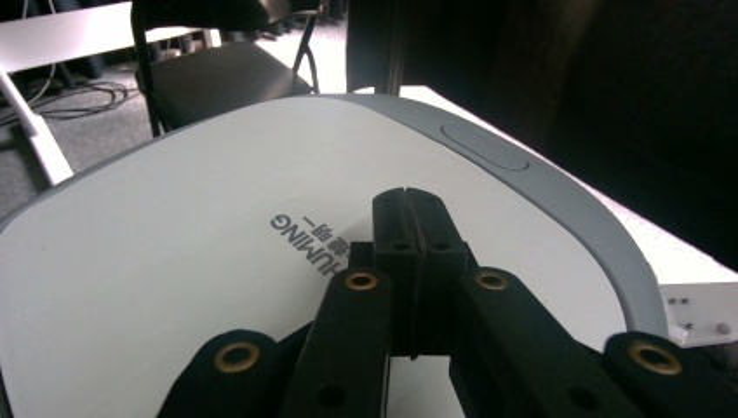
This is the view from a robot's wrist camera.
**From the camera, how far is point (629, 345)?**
5.8 centimeters.

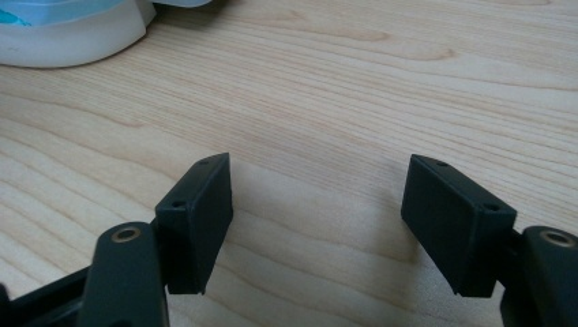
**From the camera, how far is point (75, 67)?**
14.3 centimeters.

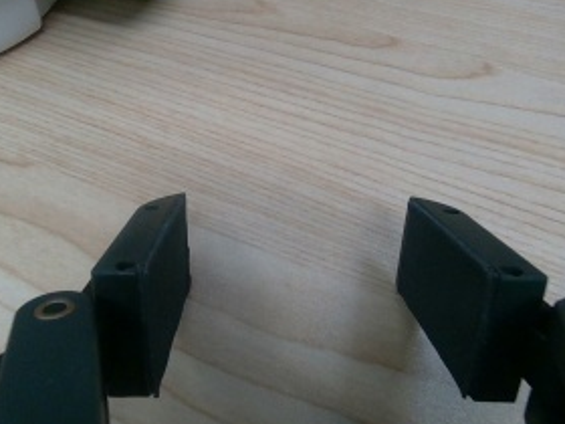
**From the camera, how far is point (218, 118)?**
13.4 centimeters.

